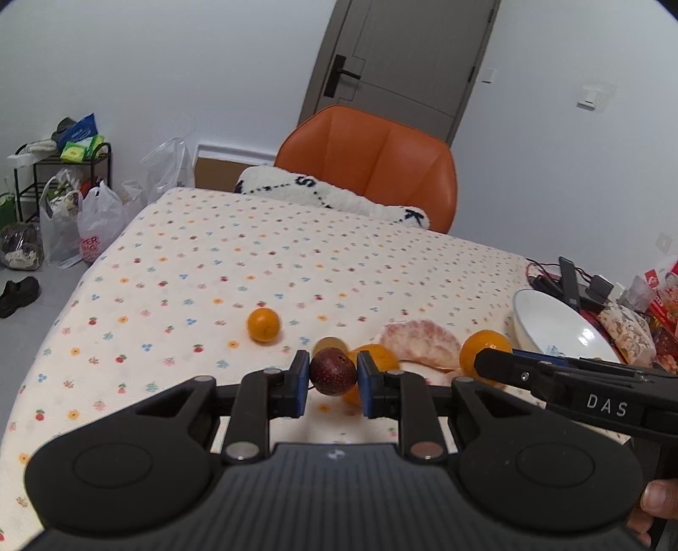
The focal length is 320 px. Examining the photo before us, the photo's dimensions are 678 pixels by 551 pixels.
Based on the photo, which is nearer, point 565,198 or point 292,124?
point 565,198

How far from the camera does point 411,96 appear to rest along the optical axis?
1.485 metres

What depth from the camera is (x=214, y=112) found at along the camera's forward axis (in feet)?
4.459

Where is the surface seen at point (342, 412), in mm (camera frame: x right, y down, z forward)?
(4, 86, 199)

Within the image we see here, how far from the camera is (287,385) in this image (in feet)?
0.349

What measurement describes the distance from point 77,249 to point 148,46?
3.545ft

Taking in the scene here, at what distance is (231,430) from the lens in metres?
0.067

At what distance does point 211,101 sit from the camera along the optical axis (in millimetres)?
1321

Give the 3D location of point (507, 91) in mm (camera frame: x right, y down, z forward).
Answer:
(882, -987, 1220)

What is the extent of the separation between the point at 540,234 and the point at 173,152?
1.641 m

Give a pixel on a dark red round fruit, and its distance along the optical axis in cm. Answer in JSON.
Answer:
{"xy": [333, 372], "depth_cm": 14.0}

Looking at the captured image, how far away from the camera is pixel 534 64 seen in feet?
3.321

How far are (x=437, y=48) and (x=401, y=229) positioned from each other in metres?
1.521

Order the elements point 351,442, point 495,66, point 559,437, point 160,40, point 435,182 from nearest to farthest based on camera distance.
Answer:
point 559,437 → point 351,442 → point 435,182 → point 160,40 → point 495,66

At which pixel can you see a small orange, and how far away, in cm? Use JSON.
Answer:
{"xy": [264, 324], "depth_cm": 22.2}

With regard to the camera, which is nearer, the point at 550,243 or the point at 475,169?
the point at 550,243

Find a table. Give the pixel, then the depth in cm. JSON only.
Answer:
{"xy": [237, 254], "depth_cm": 31.8}

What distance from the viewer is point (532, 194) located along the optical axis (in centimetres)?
111.7

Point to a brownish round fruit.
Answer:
(329, 342)

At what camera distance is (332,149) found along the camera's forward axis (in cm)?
79.4

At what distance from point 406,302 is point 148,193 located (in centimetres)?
146.9
